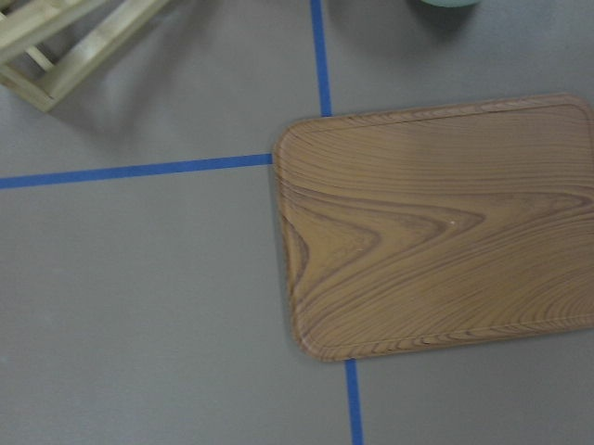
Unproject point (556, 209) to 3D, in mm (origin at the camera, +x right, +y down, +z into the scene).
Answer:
(234, -14, 390)

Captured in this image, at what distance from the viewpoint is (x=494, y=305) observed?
0.38m

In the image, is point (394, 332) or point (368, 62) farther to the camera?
point (368, 62)

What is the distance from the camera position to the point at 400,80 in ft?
1.33

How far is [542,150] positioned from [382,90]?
15.5 centimetres

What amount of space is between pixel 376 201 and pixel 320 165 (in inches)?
2.33

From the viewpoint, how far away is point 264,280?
387 mm

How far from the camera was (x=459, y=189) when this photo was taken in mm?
387

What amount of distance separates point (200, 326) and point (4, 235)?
7.58 inches

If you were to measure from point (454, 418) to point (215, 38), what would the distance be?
408mm

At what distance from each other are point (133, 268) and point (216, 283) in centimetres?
7.5

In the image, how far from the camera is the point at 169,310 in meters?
0.38

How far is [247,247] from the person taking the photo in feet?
1.28

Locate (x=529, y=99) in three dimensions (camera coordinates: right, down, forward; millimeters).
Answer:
(214, -116, 397)

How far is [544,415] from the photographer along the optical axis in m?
0.38

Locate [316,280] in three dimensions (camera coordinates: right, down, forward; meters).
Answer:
(0.017, 0.048, 0.377)

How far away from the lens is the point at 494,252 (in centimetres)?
38.5

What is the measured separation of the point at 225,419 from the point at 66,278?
0.19 metres

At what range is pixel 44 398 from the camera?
1.228 feet
